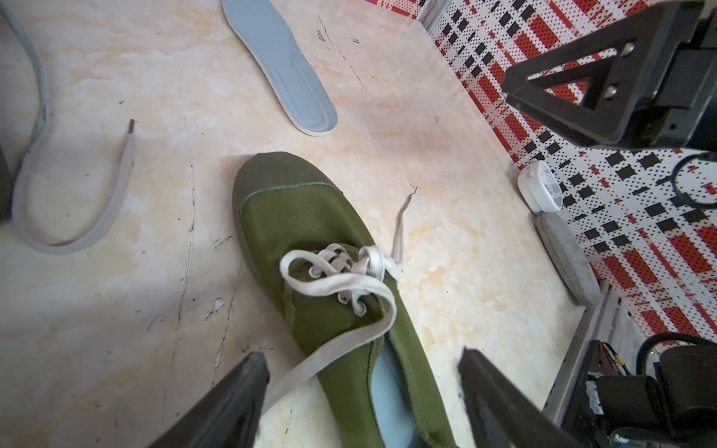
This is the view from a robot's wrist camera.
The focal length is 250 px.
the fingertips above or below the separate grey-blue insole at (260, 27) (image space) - below
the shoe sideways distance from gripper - left by 2.6 centimetres
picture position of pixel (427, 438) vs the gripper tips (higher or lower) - lower
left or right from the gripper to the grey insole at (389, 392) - right
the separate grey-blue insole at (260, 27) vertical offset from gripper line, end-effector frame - up by 14.9 centimetres
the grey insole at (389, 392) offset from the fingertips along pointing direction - 4.0 centimetres
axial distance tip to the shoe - 6.6 centimetres
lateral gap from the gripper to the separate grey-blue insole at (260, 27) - left by 12.7 centimetres
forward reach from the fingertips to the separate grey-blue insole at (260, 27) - 32.0 centimetres
